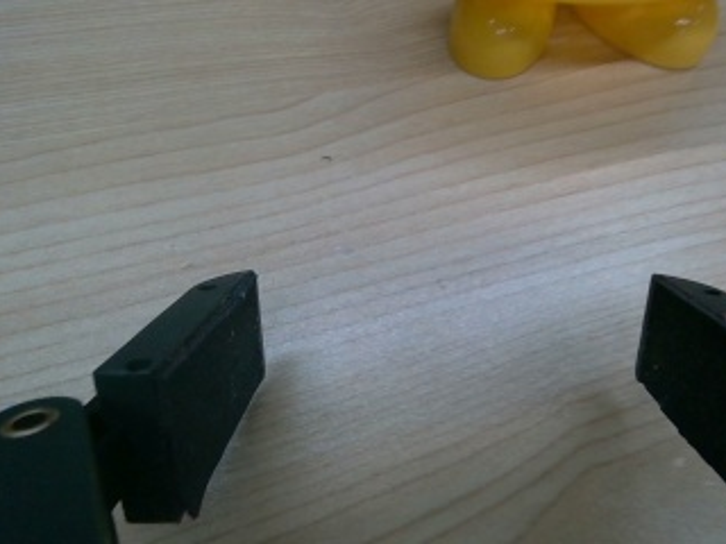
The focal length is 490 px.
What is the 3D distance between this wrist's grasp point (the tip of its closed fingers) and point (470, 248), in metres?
0.02

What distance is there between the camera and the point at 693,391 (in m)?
0.07

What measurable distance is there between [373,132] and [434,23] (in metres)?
0.06

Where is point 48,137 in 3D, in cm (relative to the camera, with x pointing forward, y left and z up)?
(14.2, 8.7, 3.7)

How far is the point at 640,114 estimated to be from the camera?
0.14 meters

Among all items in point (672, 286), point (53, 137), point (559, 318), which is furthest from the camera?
point (53, 137)

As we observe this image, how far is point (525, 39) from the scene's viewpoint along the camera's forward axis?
14.4 centimetres

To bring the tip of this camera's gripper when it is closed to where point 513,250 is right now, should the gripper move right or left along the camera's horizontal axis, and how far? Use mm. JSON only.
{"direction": "right", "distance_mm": 18}

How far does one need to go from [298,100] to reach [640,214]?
102 millimetres

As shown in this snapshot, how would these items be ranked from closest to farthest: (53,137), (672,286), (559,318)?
(672,286)
(559,318)
(53,137)

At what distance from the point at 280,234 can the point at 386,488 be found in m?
0.06

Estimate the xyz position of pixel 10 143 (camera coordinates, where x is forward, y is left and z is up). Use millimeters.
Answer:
(141, 96, 35)

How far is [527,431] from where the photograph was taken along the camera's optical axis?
0.326 ft

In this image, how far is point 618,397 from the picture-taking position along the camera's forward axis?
0.10 m

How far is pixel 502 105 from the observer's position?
146mm

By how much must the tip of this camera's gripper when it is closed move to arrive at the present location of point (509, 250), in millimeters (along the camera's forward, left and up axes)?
(9, -17, 12)

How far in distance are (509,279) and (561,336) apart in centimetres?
1.8

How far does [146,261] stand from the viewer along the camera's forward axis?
0.12 meters

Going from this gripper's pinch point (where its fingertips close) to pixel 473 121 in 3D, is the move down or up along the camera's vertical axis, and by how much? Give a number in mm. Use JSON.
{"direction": "up", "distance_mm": 51}

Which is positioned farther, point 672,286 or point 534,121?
point 534,121

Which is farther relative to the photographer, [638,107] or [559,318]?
[638,107]

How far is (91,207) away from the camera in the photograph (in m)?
0.13

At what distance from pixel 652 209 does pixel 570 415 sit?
6.4 cm

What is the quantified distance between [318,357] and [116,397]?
1.99 inches

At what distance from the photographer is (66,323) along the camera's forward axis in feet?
0.38

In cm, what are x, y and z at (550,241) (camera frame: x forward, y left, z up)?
(12.2, -4.8, 0.8)

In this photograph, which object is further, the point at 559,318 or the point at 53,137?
the point at 53,137
